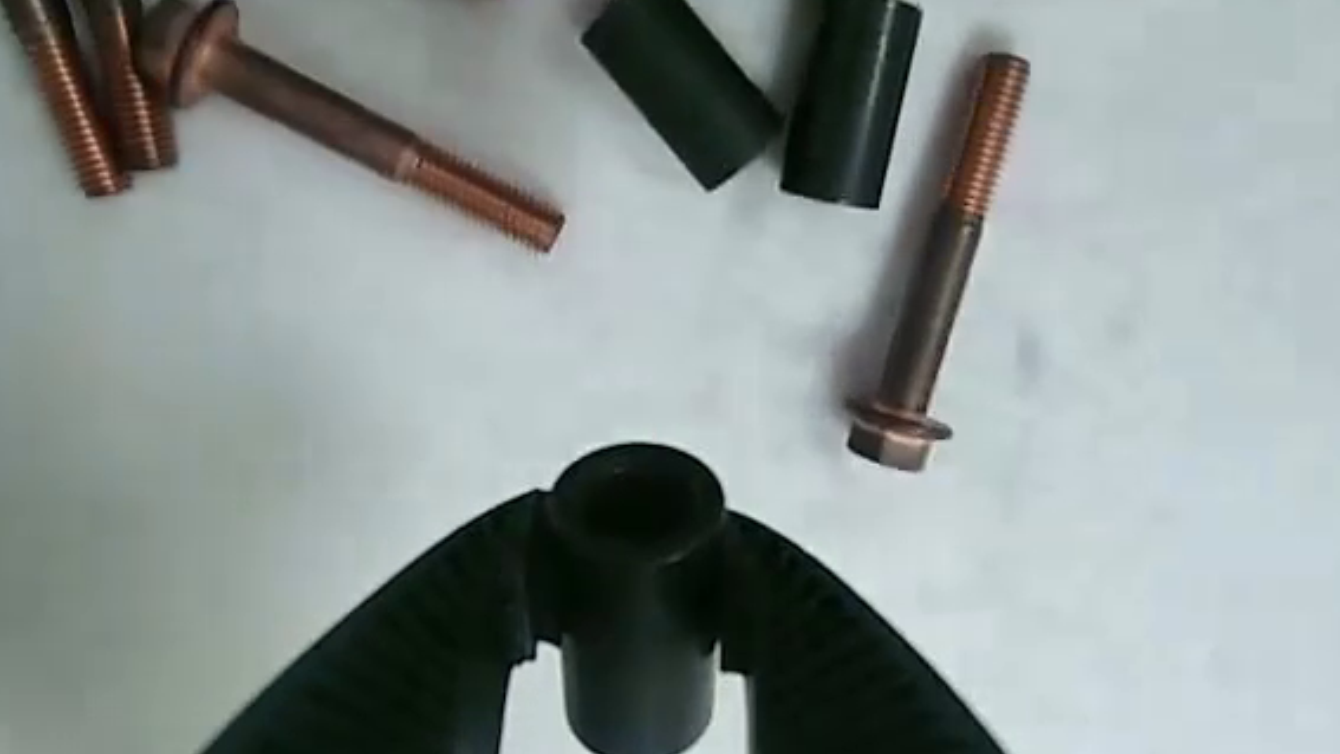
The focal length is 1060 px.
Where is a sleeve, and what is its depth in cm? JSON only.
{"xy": [632, 646], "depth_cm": 12.2}
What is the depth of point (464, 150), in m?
0.19
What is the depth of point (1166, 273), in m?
0.20
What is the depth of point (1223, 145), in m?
0.19
